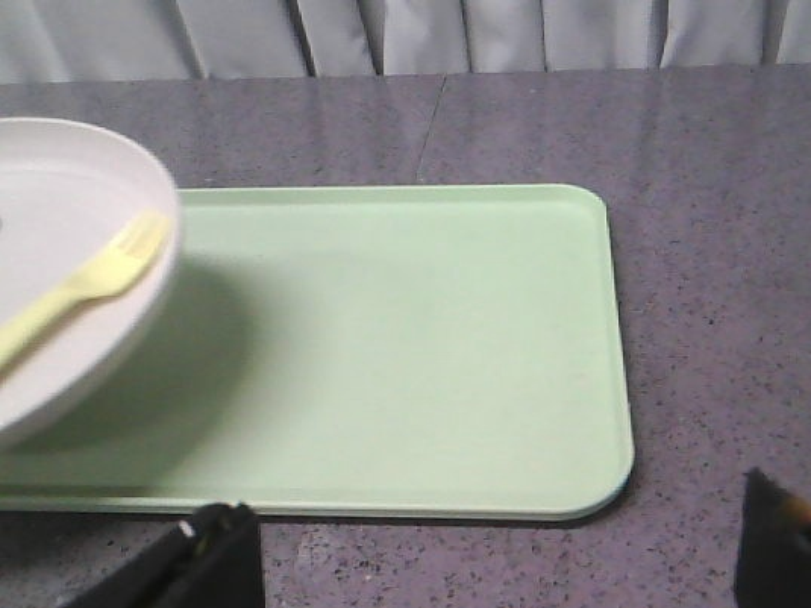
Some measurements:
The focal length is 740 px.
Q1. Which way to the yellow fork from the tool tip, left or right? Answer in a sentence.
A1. Compared with the jaws, the yellow fork is off to the left.

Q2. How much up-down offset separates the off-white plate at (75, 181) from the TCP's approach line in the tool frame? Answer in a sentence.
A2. The gripper's vertical error to the off-white plate at (75, 181), expressed in its own frame, is 0.5 inches up.

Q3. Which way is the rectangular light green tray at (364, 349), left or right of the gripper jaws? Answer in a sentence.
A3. To grasp the rectangular light green tray, the jaws have to slide left.

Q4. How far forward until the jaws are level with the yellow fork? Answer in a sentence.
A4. In the gripper's forward direction, the gap from the tips to the yellow fork measures 9.8 inches.

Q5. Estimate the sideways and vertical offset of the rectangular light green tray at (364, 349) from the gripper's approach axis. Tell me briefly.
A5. Go 2.5 inches left and 2.6 inches down.

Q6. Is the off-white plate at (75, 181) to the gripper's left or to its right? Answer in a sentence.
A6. In this image, the off-white plate at (75, 181) sits on the gripper's left.

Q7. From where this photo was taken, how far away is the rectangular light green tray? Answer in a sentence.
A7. The distance between the lens and the rectangular light green tray is 15.3 inches.

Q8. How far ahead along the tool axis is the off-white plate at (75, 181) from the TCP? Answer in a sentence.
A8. In the gripper's forward direction, the gap from the tips to the off-white plate at (75, 181) measures 12.0 inches.

